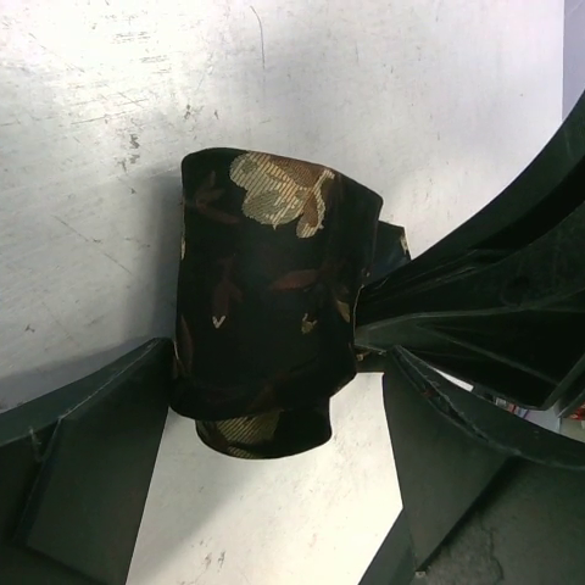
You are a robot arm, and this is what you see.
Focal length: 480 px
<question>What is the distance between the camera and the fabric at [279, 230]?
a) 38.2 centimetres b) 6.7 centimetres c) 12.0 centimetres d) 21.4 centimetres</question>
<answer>c)</answer>
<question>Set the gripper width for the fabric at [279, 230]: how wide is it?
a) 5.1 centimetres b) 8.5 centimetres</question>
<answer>a)</answer>
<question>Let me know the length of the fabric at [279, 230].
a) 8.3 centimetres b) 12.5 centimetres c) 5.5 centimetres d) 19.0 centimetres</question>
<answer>a)</answer>
